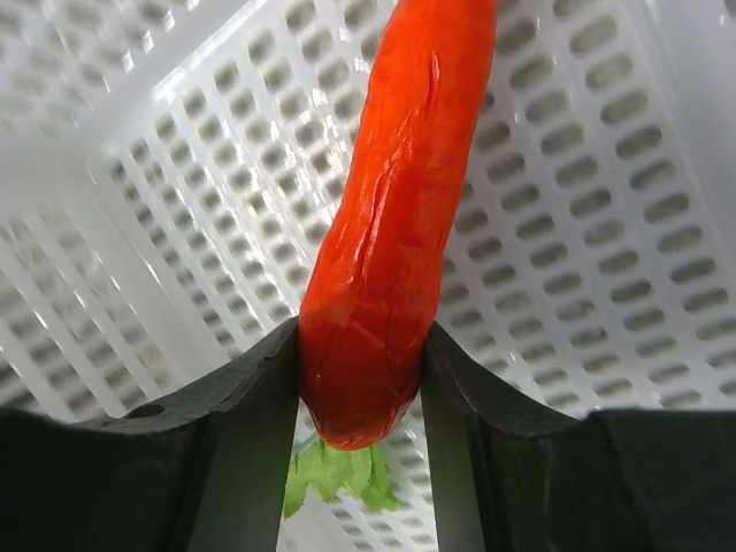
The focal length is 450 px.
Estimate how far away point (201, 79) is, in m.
0.14
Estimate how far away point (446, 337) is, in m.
0.12
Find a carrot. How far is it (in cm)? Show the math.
Location: (372, 299)
Edges: (341, 206), (448, 232)
Span in pixels = sqrt((448 - 341)^2 + (232 - 206)^2) = 110 px
Physical span ≈ 2.8 cm
Depth = focal length * physical span / span in pixels = 450 * 2.8 / 110 = 11.5 cm
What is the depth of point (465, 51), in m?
0.10
